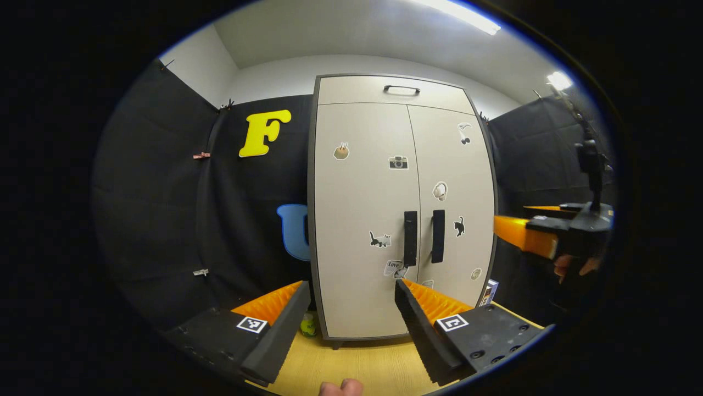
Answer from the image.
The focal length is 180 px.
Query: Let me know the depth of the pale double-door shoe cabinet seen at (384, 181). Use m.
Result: 0.413 metres.
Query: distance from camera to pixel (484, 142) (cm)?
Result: 42.1 centimetres.
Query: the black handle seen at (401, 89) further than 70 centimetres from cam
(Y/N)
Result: N.
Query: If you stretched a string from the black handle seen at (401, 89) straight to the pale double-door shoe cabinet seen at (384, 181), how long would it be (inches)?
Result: 13.9 inches.
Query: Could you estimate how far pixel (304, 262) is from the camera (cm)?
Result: 80.8 centimetres.
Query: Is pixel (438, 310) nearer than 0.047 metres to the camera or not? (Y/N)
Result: N.
